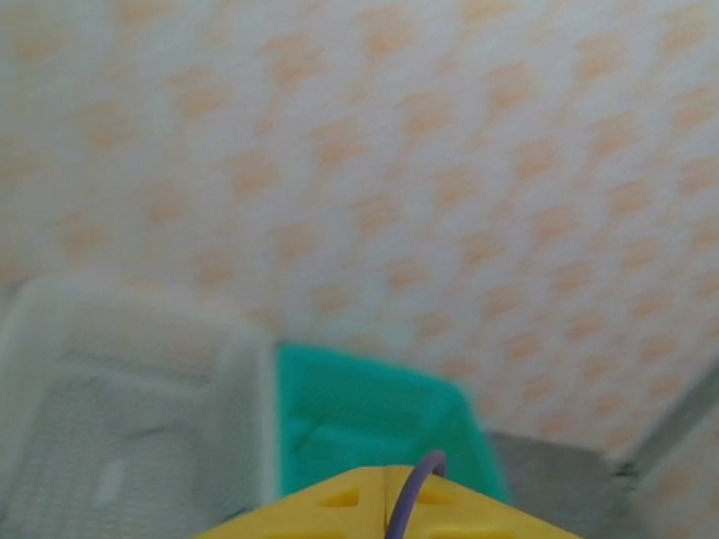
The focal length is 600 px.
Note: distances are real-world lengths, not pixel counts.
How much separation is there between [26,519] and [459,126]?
550 mm

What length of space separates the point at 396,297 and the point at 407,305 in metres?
0.020

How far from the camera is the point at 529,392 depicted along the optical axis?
888 mm

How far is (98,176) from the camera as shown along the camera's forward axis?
23.75 inches

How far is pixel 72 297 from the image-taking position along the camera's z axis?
0.653 m

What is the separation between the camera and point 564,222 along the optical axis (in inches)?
28.38

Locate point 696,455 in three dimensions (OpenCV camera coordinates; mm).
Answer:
(535, 296, 931)

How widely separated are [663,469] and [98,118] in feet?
3.207

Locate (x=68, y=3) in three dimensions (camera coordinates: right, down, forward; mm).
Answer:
(-246, -224, 514)

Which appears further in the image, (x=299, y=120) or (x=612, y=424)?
(x=612, y=424)

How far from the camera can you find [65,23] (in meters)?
0.522

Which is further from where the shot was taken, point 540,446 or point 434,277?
point 540,446

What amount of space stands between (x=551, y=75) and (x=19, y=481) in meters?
0.645

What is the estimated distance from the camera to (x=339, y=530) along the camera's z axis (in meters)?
0.072

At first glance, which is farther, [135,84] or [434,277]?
[434,277]

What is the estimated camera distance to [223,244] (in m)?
0.667

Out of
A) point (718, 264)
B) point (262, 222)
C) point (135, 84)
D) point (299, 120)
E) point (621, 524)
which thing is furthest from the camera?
point (621, 524)

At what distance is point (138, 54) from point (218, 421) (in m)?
0.395

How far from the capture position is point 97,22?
52.5cm

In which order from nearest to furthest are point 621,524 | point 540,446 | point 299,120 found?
point 299,120
point 621,524
point 540,446

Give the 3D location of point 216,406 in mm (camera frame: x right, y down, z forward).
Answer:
(-166, 160, 705)

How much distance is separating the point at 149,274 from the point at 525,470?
1.931 ft

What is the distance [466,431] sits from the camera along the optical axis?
73.3 centimetres
